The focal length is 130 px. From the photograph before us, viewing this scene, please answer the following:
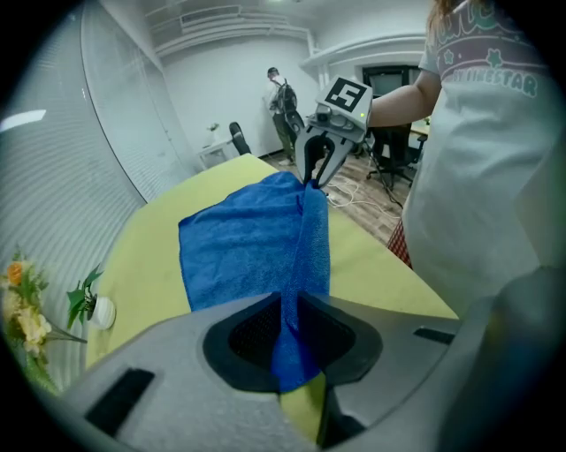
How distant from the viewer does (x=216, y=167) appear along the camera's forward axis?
0.489 m

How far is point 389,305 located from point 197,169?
8.490ft

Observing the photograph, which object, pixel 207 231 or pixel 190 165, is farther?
pixel 190 165

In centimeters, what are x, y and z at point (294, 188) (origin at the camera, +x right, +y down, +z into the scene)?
(1.1, -6.8, 23.5)

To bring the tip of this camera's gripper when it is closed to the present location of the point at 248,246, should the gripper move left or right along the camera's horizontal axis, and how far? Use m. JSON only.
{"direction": "left", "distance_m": 0.057}

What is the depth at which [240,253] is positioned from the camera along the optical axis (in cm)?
15.7

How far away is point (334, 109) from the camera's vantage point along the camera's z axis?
16.6 cm

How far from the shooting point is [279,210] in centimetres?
19.9

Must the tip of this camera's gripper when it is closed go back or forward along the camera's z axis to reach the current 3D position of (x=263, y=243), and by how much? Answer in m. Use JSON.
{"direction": "forward", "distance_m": 0.053}

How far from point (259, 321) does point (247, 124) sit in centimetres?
309.5

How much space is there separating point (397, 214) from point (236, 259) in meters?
1.535

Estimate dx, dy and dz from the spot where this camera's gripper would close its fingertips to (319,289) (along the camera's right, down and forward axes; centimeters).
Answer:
(2.2, 0.8, 1.0)

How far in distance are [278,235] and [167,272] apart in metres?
0.176

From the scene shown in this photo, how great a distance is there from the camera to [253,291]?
12.2 centimetres

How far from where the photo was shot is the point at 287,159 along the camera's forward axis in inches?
100.21

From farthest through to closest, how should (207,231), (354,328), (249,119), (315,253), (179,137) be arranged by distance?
(249,119)
(179,137)
(207,231)
(315,253)
(354,328)

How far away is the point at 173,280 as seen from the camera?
0.142m

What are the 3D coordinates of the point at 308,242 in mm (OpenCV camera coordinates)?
(22, 18, 145)

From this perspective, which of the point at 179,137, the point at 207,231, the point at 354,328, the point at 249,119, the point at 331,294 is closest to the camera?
the point at 354,328

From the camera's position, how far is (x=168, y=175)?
875mm

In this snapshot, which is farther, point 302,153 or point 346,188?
point 346,188

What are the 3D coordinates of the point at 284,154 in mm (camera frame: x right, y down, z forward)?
(-90, -1685, 2884)

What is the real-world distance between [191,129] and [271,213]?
2.870 m

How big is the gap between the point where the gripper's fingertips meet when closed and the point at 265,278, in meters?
0.036

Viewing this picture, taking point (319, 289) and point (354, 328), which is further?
point (319, 289)

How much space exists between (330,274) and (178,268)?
20.0 cm

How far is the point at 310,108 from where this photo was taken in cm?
247.8
